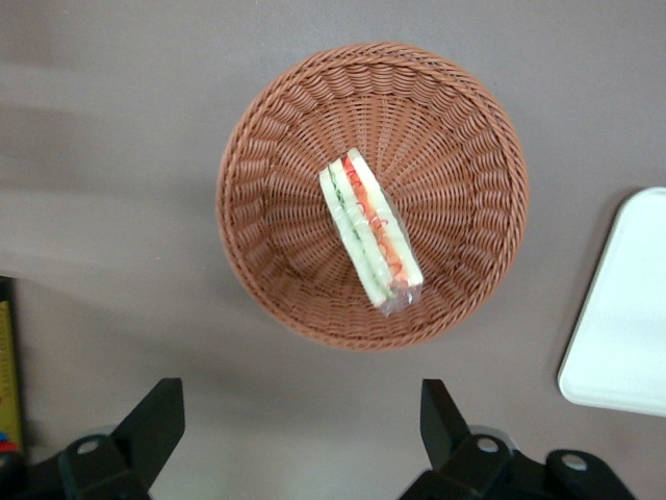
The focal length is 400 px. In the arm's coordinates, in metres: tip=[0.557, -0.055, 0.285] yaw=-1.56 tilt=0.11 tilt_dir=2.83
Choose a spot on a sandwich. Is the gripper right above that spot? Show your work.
Sandwich: at (369, 230)
Where the gripper would land: (331, 233)
Offset right in the image ≈ 0.036 m
Offset up in the image ≈ 0.020 m
Image right, in the arm's axes = (cos(yaw), sin(yaw)) = (cos(-1.56), sin(-1.56)) = (0.011, -1.000)
Image up, in the arm's axes = (-sin(yaw), cos(yaw)) = (1.000, 0.011)
Move = offset right × image right + offset up × image up = 0.036 × (0.011, -1.000) + 0.020 × (1.000, 0.011) = (0.020, -0.036) m
Target = tip + move = (0.557, -0.055) + (0.020, -0.036) = (0.577, -0.091) m
Distance to move = √(0.020² + (-0.036)²) = 0.041 m
Lined up (within 0.02 m)? 0.041 ≥ 0.02, so no
